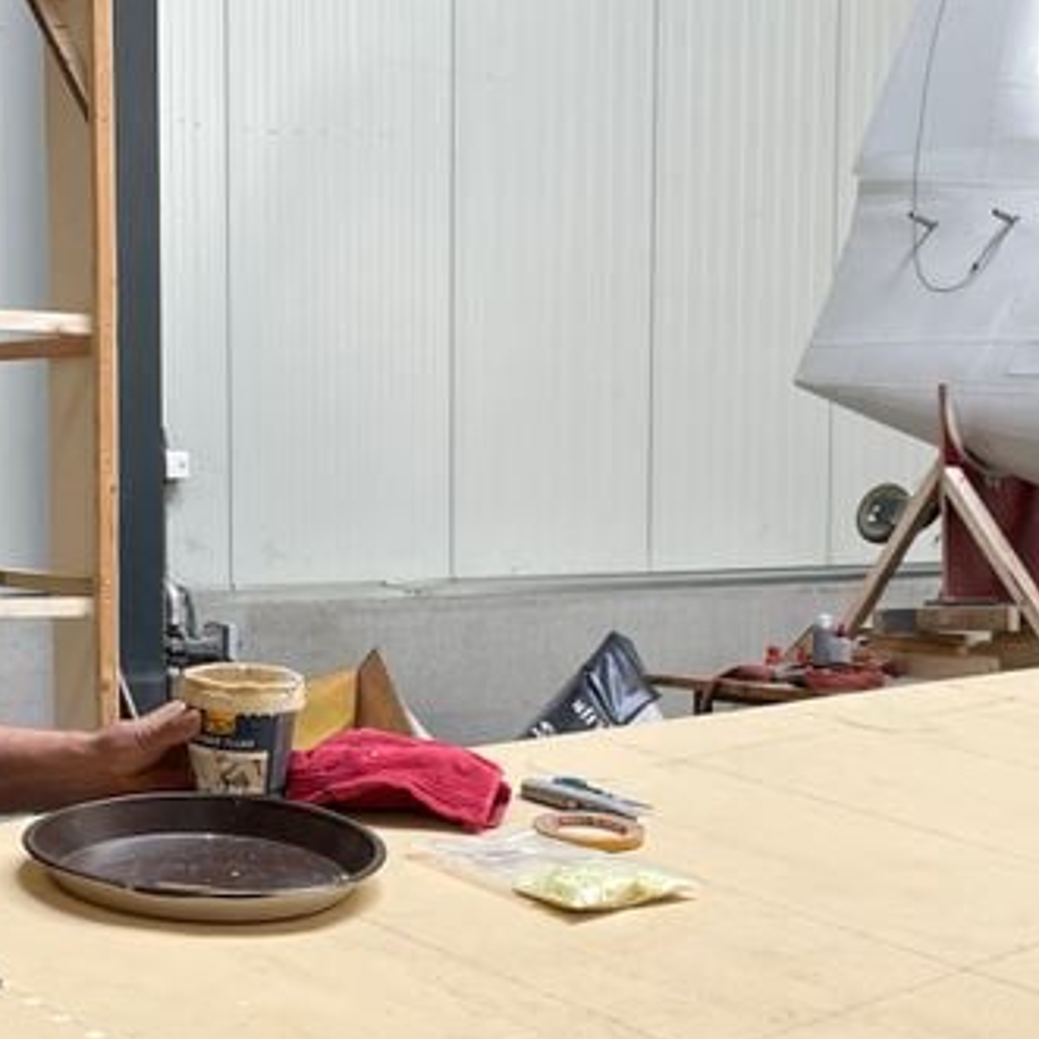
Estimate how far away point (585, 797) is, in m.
1.923
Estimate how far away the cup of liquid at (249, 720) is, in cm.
177.6
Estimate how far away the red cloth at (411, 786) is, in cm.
186.0
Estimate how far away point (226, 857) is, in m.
1.656
